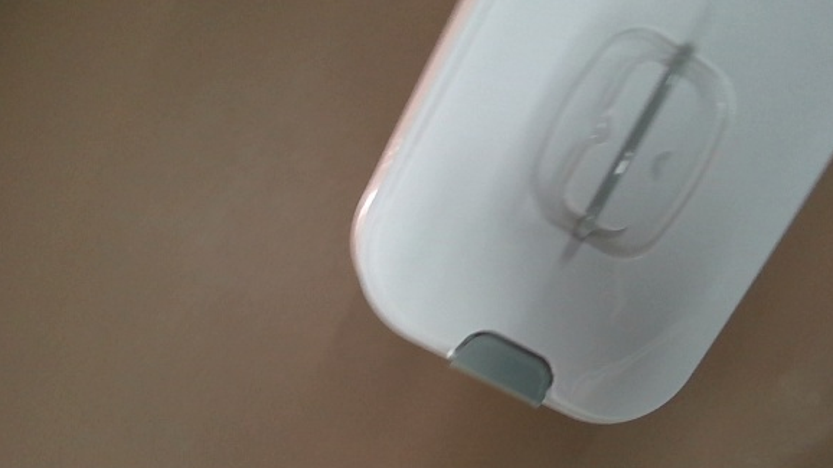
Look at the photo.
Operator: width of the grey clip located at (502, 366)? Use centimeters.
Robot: Close to 2.9 cm.
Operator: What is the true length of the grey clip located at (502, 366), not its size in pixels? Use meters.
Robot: It's about 0.061 m long.
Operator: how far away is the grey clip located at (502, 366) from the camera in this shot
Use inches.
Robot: 13.0 in or so.
